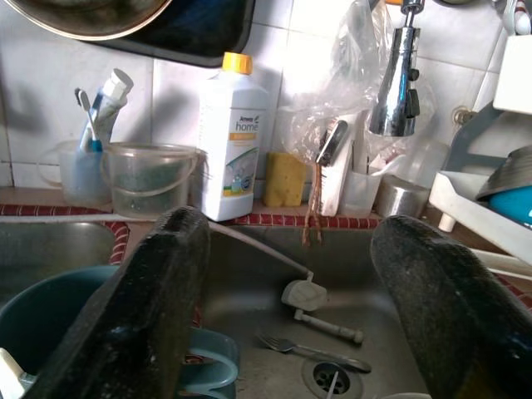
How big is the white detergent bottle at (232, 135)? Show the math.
Actual size ≈ 22.8 cm
Edge pixels: (227, 218), (237, 53)
Size in the image = √((237 - 227)² + (218 - 53)²) = 165 px
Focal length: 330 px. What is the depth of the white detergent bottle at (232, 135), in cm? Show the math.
Distance = focal length · actual size / size in the image = 330 · 22.8 / 165 = 45.6 cm
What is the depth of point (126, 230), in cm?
42.5
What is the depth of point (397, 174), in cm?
62.5
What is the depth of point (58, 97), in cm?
46.8
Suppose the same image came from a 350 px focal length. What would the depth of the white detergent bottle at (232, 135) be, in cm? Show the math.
Distance = focal length · actual size / size in the image = 350 · 22.8 / 165 = 48.4 cm
